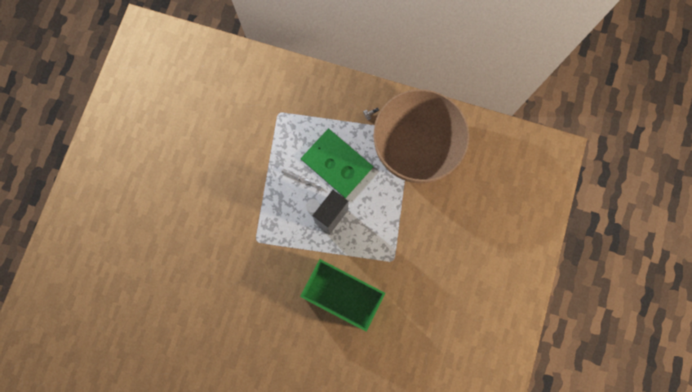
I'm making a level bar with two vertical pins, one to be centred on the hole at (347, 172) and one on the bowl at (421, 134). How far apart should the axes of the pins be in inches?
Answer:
5.4 in.
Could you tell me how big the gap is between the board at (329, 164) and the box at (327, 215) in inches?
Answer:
0.6 in.
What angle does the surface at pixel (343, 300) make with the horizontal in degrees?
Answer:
0 degrees.
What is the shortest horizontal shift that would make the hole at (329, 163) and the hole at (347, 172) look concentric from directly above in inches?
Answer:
1.5 in.
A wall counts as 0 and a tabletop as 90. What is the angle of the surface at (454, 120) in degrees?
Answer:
14 degrees.
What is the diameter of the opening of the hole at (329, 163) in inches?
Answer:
0.8 in.
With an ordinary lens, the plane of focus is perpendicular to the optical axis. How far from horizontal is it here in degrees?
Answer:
11 degrees.
